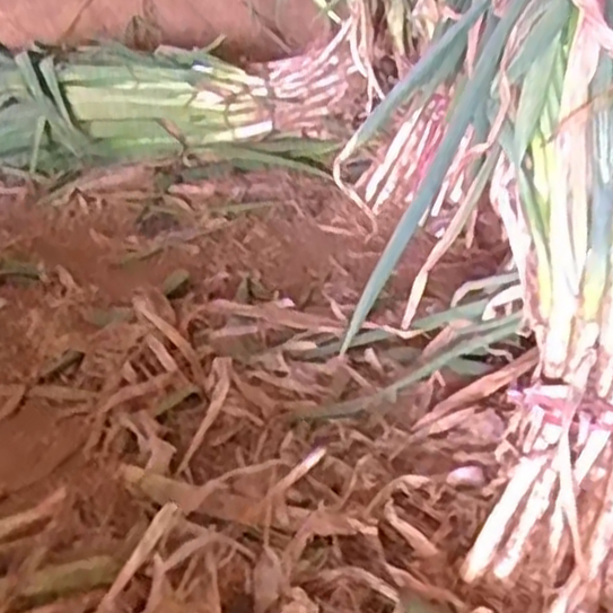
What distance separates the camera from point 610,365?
0.70 m

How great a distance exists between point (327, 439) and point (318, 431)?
1.6 cm

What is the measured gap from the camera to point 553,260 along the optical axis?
2.320 ft

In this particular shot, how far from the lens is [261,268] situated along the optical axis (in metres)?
1.35

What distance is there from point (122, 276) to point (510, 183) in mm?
826

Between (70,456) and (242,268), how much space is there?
18.08 inches

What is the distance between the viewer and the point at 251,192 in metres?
1.59

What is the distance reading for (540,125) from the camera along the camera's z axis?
68.5cm

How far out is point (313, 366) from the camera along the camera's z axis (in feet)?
3.53

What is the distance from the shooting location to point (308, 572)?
76.7 centimetres

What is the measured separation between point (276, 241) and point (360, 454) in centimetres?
56.7

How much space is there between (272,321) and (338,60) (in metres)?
0.75

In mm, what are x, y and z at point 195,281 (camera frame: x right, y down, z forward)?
(-173, -40, 1321)

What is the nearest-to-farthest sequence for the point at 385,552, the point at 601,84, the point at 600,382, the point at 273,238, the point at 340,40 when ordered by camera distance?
the point at 601,84, the point at 600,382, the point at 385,552, the point at 273,238, the point at 340,40

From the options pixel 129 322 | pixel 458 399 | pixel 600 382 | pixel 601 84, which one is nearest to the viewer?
pixel 601 84

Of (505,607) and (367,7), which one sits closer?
(505,607)

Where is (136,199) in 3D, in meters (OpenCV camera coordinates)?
(-0.329, -0.209, 1.628)

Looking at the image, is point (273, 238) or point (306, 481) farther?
point (273, 238)

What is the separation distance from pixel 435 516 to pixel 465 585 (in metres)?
0.08

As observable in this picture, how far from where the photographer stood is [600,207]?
25.84 inches

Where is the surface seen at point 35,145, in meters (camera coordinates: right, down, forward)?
(-0.558, -0.335, 1.750)

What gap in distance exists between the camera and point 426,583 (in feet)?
2.55

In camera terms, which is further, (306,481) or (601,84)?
(306,481)
